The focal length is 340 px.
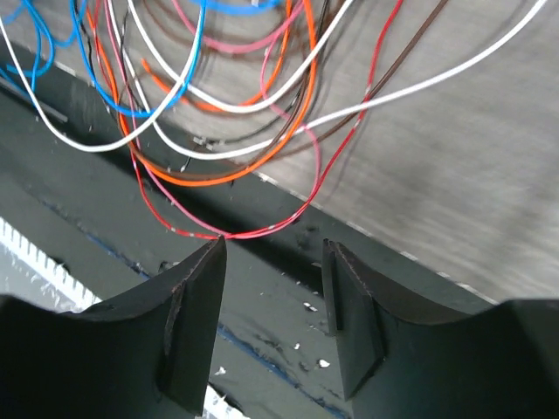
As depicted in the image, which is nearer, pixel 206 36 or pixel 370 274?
pixel 370 274

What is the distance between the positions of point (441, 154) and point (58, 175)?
0.828 ft

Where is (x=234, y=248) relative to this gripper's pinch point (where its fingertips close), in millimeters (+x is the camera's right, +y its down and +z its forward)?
(-24, 5, 52)

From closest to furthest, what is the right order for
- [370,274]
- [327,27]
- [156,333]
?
[156,333], [370,274], [327,27]

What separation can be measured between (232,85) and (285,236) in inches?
3.43

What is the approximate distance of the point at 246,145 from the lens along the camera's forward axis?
0.18m

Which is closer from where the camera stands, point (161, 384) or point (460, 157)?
point (161, 384)

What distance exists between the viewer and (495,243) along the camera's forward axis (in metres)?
0.14

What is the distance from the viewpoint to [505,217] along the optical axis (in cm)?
14.0

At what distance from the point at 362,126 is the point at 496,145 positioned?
0.05 meters

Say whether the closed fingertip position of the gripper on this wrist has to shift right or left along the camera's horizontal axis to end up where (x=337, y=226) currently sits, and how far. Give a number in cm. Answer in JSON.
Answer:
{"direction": "right", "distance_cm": 3.3}

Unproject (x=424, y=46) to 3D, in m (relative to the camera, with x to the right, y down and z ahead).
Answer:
(0.058, -0.066, 0.138)

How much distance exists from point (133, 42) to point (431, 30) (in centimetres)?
16.0

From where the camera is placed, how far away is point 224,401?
226 millimetres

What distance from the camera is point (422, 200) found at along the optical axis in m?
0.15

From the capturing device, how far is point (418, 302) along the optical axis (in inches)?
3.18

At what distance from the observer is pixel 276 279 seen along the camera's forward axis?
193 mm

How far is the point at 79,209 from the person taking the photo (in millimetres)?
246

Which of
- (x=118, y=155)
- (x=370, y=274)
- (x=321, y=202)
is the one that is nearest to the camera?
(x=370, y=274)

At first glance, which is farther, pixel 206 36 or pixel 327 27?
pixel 206 36

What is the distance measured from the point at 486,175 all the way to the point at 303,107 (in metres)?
0.08

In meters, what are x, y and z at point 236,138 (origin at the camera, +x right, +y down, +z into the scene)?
(-0.024, -0.038, 0.182)

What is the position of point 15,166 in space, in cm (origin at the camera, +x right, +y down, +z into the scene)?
(-20.8, -3.4, 26.5)

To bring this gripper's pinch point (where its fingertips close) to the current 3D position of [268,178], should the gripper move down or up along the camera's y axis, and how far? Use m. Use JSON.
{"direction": "up", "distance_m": 0.034}

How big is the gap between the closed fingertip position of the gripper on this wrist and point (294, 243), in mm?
49

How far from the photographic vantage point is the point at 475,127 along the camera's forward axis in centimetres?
13.7

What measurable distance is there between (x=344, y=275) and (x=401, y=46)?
0.323 ft
